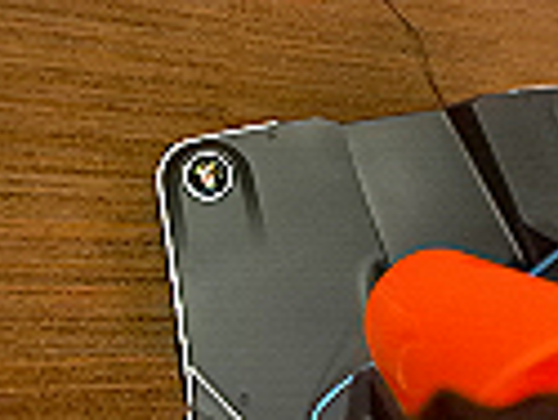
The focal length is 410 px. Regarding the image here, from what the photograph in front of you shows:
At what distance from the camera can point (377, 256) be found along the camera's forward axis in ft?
1.446

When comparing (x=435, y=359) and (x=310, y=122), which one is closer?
(x=435, y=359)

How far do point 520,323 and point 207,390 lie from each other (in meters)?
0.342

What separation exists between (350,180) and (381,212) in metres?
0.062

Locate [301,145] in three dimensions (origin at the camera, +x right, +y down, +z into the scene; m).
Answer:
(0.027, -0.077, 0.483)

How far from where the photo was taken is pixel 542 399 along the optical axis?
0.256 ft

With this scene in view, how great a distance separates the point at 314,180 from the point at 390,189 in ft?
0.358

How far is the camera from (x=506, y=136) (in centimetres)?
52.2

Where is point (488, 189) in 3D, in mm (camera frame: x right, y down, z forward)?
(278, -27, 515)

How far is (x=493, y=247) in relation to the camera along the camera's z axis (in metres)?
0.488

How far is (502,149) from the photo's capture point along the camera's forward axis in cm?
51.4

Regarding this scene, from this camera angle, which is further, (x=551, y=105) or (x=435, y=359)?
(x=551, y=105)

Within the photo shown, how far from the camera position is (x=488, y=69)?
0.706 m

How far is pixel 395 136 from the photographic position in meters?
0.532

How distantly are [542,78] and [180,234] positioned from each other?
2.700 ft

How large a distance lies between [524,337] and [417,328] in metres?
0.037

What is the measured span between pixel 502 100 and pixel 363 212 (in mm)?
278

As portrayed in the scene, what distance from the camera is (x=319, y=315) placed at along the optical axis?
0.417 metres

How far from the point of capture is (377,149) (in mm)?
520

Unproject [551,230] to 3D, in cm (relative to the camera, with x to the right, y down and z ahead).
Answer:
(34.1, 2.5, 48.1)
